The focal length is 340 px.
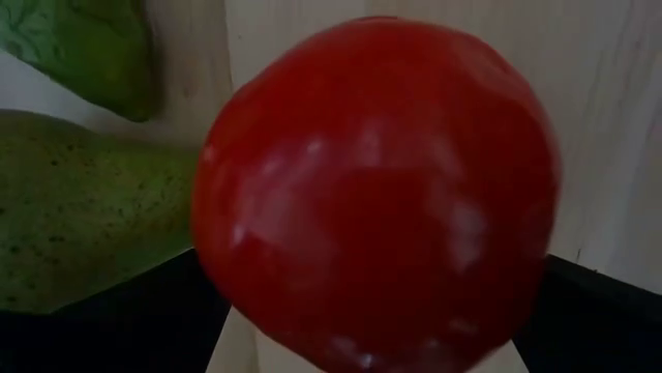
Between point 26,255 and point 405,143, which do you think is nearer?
point 405,143

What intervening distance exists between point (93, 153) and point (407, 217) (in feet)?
0.316

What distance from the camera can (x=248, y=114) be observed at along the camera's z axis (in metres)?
0.065

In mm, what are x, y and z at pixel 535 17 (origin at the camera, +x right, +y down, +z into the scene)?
(65, -56, 107)

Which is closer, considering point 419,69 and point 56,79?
point 419,69

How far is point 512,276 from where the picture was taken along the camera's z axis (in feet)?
0.227

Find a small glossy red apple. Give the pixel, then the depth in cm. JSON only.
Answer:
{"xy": [378, 192], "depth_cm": 6.0}

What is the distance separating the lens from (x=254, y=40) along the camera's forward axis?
0.118m

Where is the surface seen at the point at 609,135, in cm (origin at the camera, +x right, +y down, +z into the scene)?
(9.6, -1.9, 11.5)

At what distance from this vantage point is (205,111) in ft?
0.411

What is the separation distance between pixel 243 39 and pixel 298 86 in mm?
70

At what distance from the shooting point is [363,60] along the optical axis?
0.199 feet

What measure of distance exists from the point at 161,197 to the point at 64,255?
0.095ft

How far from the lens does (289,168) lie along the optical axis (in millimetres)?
61

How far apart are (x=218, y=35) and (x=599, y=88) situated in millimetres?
131

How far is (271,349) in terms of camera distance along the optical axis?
164 mm

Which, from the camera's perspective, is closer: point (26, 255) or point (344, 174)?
point (344, 174)

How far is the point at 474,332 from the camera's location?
7.0cm
